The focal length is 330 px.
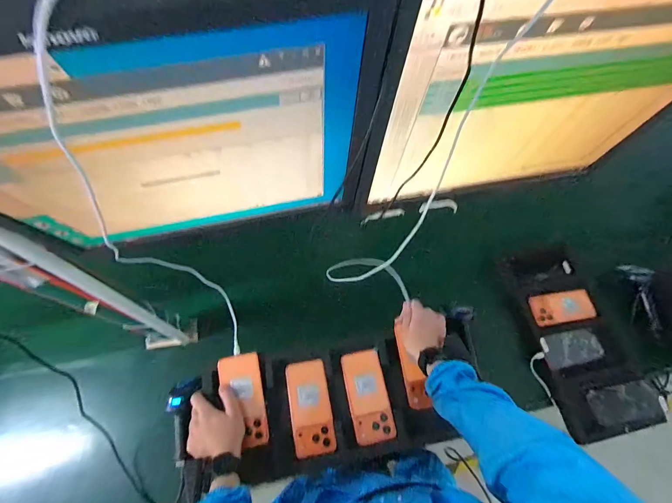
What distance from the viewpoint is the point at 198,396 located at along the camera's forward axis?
612 millimetres

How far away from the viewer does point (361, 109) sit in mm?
289

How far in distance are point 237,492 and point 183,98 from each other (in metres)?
0.52

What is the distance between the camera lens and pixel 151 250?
615 mm

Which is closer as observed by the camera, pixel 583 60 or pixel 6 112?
pixel 6 112

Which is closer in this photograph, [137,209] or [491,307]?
[137,209]

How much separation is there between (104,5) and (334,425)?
648 mm

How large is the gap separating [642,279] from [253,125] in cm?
102.5

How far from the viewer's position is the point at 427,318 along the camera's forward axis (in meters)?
0.66

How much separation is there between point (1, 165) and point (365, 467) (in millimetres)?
645

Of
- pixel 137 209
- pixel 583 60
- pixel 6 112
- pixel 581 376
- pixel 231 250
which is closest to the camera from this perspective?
pixel 6 112

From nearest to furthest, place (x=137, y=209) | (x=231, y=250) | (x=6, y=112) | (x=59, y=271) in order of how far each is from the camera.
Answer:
(x=6, y=112) < (x=137, y=209) < (x=59, y=271) < (x=231, y=250)

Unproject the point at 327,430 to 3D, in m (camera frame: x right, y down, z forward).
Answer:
(-0.015, 0.334, 0.614)

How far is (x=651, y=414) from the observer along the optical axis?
0.72 meters

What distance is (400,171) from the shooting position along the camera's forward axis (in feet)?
1.31

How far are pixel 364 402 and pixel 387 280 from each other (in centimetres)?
24.5

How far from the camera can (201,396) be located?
61.6 cm

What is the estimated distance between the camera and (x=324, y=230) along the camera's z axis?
2.302 feet

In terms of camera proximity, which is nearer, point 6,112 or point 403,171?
point 6,112

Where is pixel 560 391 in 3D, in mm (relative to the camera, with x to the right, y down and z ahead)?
(517, 323, 762)

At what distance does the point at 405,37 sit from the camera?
0.23m

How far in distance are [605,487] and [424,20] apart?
1.403ft

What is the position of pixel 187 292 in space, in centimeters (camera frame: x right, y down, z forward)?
(-34.3, 9.4, 76.4)
